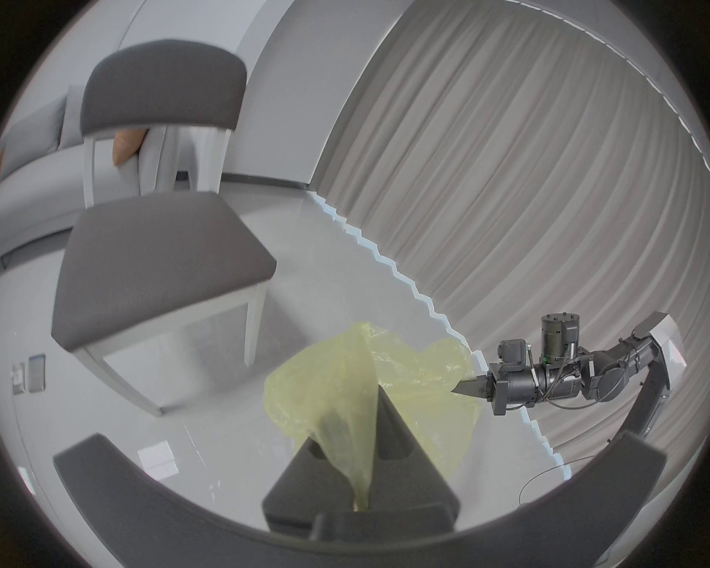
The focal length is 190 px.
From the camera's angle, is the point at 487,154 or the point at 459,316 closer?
the point at 487,154

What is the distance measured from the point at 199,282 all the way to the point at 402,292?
128.0 centimetres

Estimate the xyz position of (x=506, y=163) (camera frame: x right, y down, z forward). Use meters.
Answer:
(0.954, -0.772, 0.883)

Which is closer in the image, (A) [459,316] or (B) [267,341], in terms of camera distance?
(B) [267,341]

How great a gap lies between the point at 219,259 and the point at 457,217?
1.36 m

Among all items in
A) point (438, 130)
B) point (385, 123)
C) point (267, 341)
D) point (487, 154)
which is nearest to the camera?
point (267, 341)

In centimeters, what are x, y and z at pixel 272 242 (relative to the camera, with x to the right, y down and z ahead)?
(-50.3, -25.3, 108.2)

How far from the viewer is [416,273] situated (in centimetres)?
146.8

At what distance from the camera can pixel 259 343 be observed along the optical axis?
25.12 inches

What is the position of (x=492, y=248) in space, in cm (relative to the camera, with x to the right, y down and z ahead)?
(85.8, -22.9, 103.3)

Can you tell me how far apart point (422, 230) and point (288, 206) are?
1.12 meters

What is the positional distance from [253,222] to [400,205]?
1.09 m

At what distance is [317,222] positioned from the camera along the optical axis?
1575 mm

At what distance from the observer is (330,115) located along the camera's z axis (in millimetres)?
1489

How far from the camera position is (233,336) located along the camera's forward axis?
1.980 feet

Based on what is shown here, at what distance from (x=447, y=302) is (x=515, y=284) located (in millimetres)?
478

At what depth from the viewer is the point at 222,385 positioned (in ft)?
1.55

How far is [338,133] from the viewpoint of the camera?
5.276ft

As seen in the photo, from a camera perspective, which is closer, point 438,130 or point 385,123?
point 438,130

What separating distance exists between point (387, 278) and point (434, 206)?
0.64 m

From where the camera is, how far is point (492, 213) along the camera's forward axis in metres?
1.00

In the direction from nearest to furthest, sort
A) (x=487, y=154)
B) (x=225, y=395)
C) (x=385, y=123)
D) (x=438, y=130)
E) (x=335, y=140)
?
(x=225, y=395)
(x=487, y=154)
(x=438, y=130)
(x=385, y=123)
(x=335, y=140)

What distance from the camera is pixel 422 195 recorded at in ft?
4.13
